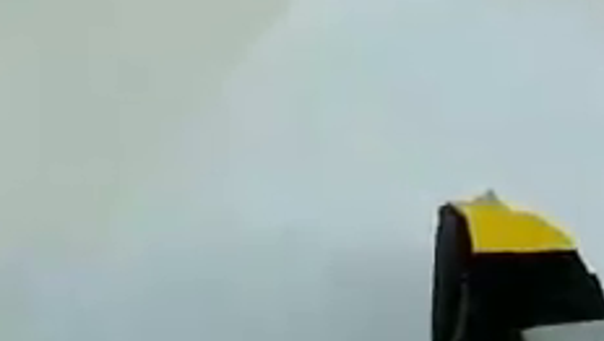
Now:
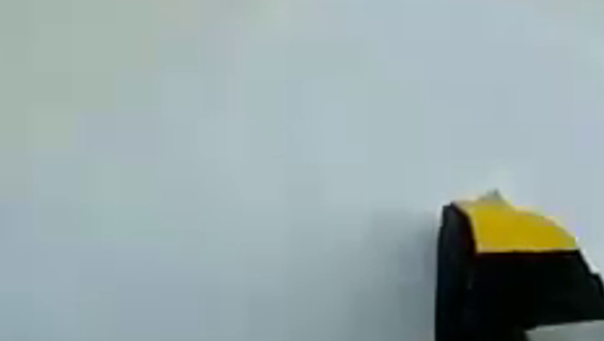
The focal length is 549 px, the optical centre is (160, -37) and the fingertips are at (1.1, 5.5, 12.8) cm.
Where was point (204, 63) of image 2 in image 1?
[213, 95]
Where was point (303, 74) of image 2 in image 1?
[307, 99]
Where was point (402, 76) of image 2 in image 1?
[402, 94]
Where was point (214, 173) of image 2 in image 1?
[223, 198]
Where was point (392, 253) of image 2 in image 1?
[393, 262]
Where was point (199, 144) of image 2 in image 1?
[208, 172]
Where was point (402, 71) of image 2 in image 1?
[402, 89]
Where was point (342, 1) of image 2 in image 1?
[344, 25]
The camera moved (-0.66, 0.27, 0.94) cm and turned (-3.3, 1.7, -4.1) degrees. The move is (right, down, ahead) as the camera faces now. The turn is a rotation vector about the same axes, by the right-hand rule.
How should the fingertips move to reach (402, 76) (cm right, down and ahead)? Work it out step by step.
Match in image 1: (402, 94)
Lens distortion: significant, but it mostly cancels in the depth
Corrected for the turn = (402, 94) rotated by (3.3, -1.7, 4.1) degrees = (371, 76)
Shift in x = 371 - 402 = -31 px
Pixels from centre = 371 - 160 = 211 px
Depth = (focal length · move right - pixels from centre · move ahead) / shift = (549 · (-0.66) - 211 · 0.94) / (-31) = (-362.34 - 198.34) / (-31) = -560.68 / (-31) = 18.1 cm
Right of the camera ≈ 8.7 cm
Down from the camera ≈ 4.1 cm
Offset = (right, down, depth) - fingertips = (8.7, 4.1, 18.1) - (1.1, 5.5, 12.8) = (7.6, -1.4, 5.3) cm
Between the fingers? no
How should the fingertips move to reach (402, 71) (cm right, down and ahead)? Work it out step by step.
Match in image 1: (402, 89)
Lens distortion: significant, but it mostly cancels in the depth
Corrected for the turn = (402, 89) rotated by (3.3, -1.7, 4.1) degrees = (372, 71)
Shift in x = 372 - 402 = -30 px
Pixels from centre = 372 - 160 = 212 px
Depth = (focal length · move right - pixels from centre · move ahead) / shift = (549 · (-0.66) - 212 · 0.94) / (-30) = (-362.34 - 199.28) / (-30) = -561.62 / (-30) = 18.7 cm
Right of the camera ≈ 9.0 cm
Down from the camera ≈ 4.0 cm
Offset = (right, down, depth) - fingertips = (9.0, 4.0, 18.7) - (1.1, 5.5, 12.8) = (7.9, -1.5, 5.9) cm
Between the fingers? no
